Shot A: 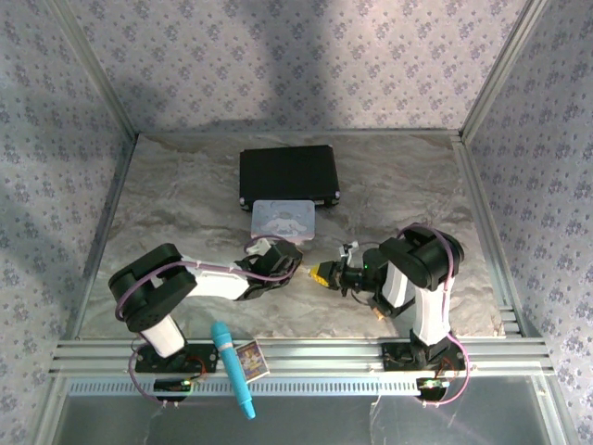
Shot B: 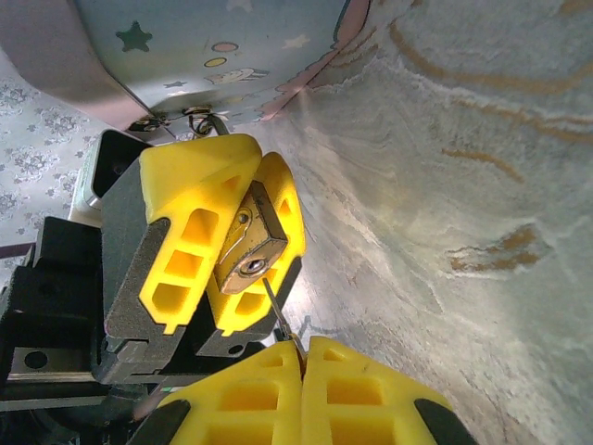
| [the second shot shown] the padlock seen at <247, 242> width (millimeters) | 18 |
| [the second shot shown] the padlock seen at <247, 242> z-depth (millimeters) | 106 |
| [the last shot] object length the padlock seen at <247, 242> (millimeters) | 31 |
